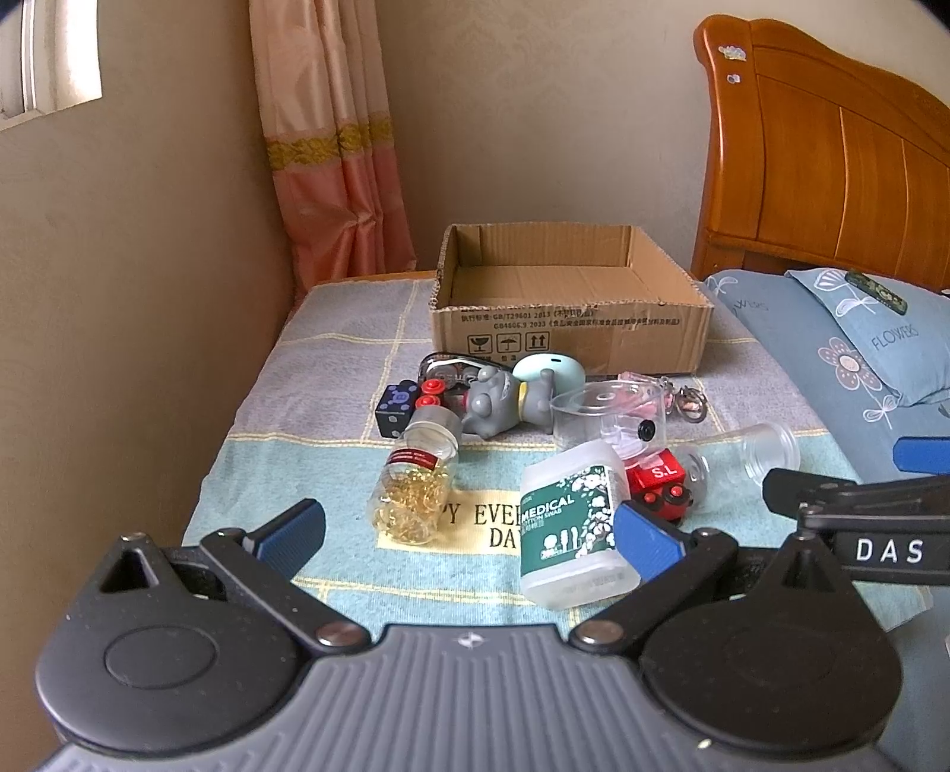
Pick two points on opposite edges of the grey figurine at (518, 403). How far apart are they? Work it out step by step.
Real span: about 6.2 cm
Opposite edges: (466, 401), (550, 405)
Span in pixels = sqrt((550 - 466)^2 + (405 - 401)^2) = 84 px
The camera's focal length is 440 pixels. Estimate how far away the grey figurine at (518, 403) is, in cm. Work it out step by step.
Distance from the camera = focal length * real span / span in pixels = 440 * 6.2 / 84 = 32.5 cm
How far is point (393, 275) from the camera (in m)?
0.589
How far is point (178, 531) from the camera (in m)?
0.520
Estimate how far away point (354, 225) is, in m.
0.743
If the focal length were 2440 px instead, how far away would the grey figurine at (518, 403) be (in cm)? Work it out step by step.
Distance from the camera = focal length * real span / span in pixels = 2440 * 6.2 / 84 = 180.1 cm
